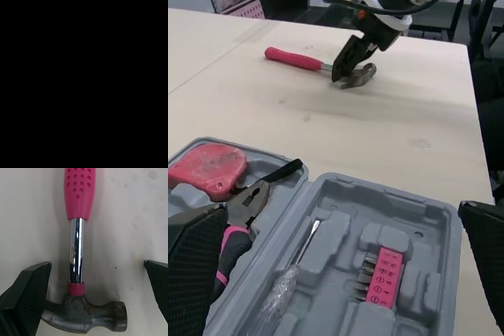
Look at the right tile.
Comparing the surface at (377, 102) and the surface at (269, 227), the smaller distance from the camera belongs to the surface at (269, 227).
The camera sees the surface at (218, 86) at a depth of 47.3 cm.
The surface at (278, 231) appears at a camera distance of 24.6 cm.
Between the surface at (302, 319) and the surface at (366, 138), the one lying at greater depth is the surface at (366, 138).
